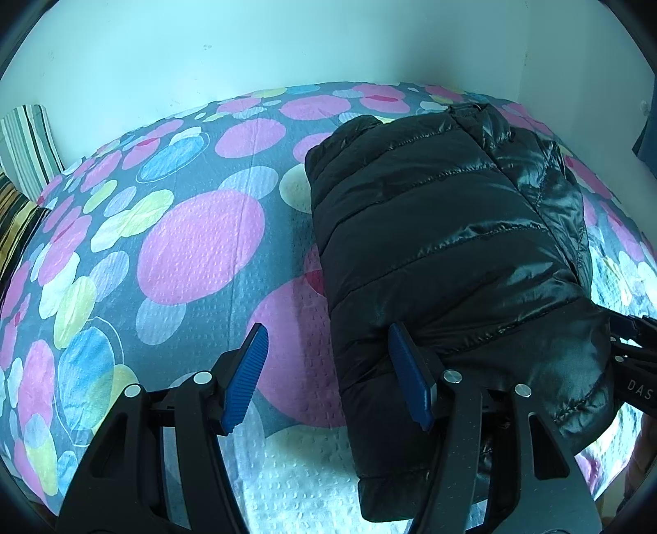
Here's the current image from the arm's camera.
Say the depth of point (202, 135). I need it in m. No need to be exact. Maybe 0.43 m.
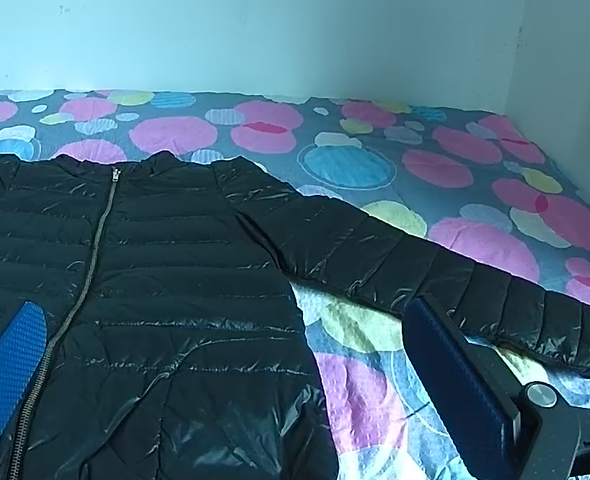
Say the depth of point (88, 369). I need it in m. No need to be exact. Maybe 0.29 m.
